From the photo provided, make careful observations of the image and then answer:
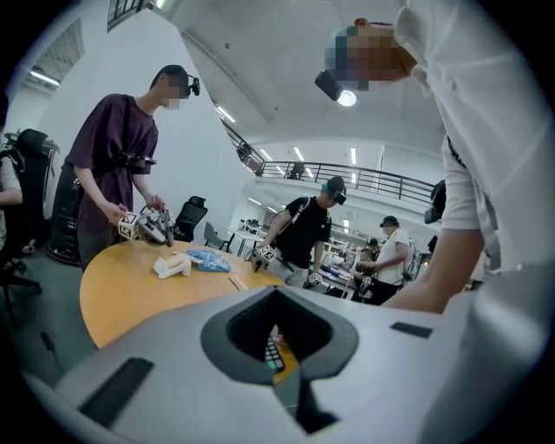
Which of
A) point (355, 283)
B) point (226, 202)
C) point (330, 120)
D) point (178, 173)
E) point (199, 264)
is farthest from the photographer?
point (330, 120)

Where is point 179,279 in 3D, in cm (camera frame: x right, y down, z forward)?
(-40.3, 23.8, 43.7)

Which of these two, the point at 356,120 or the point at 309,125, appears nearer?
the point at 356,120

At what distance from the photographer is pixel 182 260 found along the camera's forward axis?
475mm

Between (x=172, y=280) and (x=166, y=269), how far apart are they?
0.167ft

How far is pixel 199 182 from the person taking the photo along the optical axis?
2.093 m

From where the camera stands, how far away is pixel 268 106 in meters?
4.049

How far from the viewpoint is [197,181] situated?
205.3 centimetres

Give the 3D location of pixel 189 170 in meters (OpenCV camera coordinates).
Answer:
(-1.468, -0.859, 1.867)

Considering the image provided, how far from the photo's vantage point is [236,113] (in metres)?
4.587

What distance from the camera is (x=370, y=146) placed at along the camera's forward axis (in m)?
3.808

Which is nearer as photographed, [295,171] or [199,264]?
[199,264]

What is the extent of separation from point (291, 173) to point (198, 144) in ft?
11.586

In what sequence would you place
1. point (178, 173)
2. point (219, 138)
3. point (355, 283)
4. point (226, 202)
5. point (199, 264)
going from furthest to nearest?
point (226, 202), point (219, 138), point (178, 173), point (355, 283), point (199, 264)

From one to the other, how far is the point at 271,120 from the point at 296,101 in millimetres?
1312

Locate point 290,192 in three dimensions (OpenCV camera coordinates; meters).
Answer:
(0.452, -0.992, 4.292)

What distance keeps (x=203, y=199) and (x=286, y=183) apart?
9.467 feet

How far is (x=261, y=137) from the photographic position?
5418 mm

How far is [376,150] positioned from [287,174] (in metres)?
3.559

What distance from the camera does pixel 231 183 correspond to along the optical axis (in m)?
2.740

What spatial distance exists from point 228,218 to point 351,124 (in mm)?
4888

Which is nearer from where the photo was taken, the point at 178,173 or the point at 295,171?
the point at 178,173

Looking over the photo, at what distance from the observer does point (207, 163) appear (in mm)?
2107
